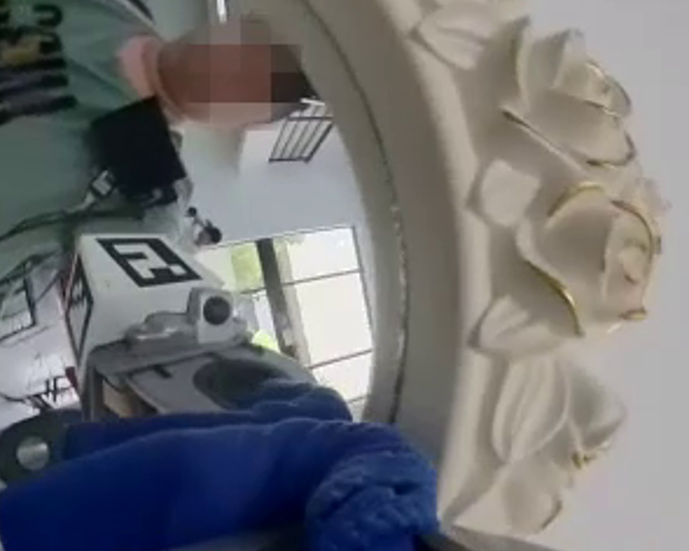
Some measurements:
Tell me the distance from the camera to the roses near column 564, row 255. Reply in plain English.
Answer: It's about 9.1 centimeters away.
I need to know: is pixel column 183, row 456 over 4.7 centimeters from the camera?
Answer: Yep.
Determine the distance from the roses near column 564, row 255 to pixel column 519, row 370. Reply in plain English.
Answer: Estimated: 3.5 centimeters.
